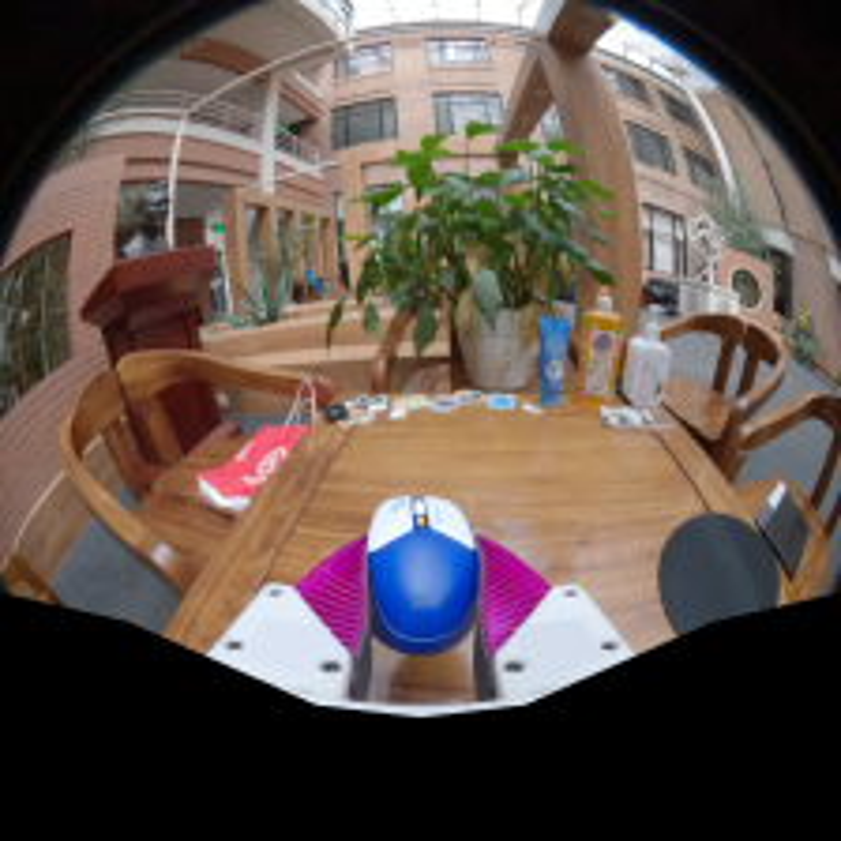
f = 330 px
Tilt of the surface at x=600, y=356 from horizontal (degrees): 89
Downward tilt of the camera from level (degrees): 28
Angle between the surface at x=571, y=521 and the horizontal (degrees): 0
